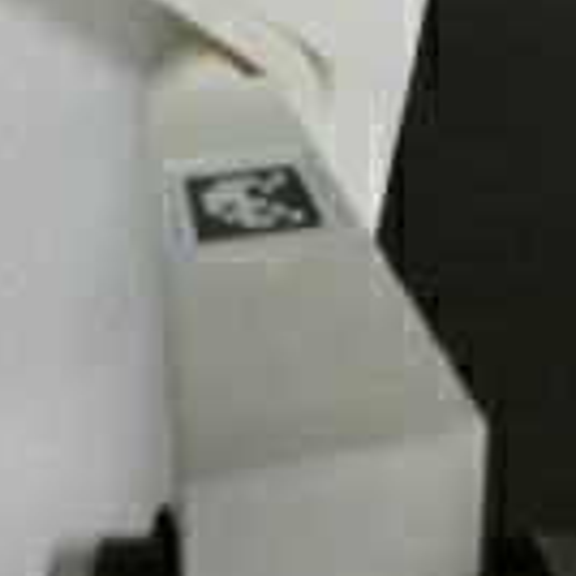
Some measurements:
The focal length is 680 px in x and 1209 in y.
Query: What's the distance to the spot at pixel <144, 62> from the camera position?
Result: 18.3 centimetres
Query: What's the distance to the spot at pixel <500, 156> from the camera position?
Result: 22.4 centimetres
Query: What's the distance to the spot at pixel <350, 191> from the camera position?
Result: 18.0 centimetres
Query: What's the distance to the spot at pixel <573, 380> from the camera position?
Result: 24.9 centimetres
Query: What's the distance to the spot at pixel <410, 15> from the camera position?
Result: 17.7 centimetres
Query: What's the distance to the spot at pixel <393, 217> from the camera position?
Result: 21.7 centimetres
